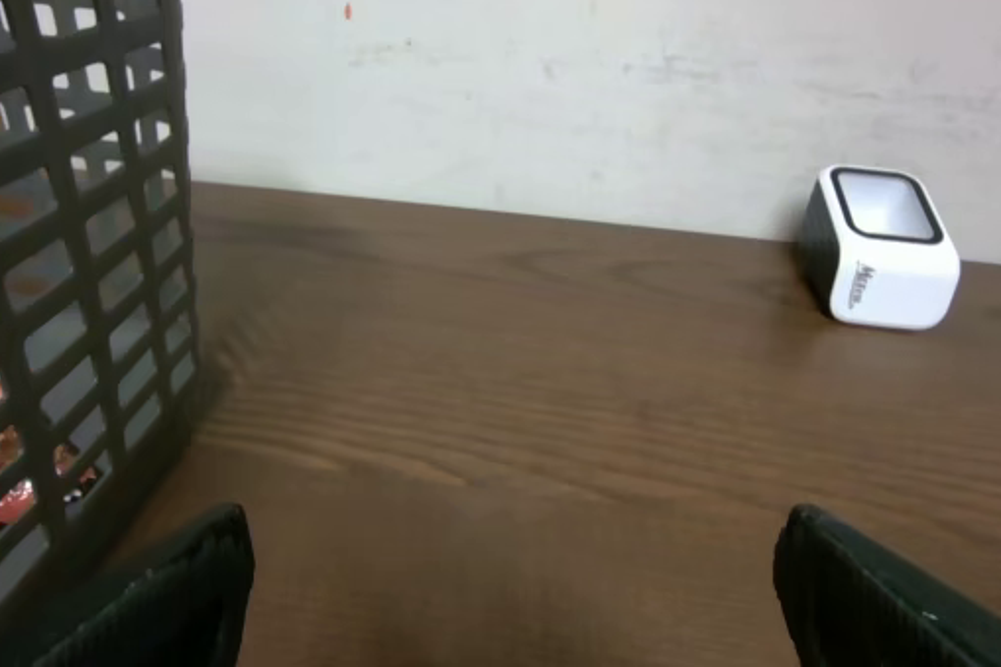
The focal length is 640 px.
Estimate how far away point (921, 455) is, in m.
0.36
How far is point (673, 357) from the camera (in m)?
0.43
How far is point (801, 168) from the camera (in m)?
0.57
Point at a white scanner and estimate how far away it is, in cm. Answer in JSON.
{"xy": [883, 248], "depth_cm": 45.7}
